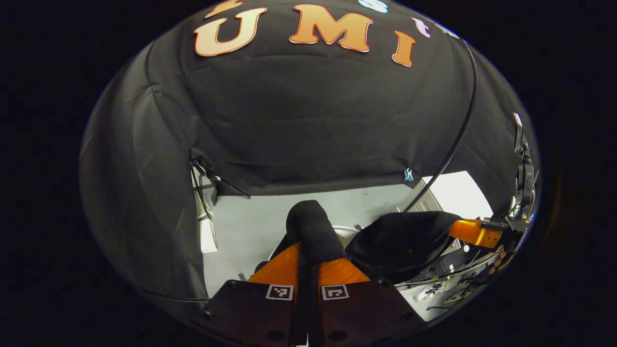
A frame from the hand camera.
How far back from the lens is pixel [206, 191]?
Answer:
~749 mm
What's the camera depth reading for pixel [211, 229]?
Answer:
~652 mm
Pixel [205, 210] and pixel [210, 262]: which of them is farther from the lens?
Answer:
pixel [205, 210]
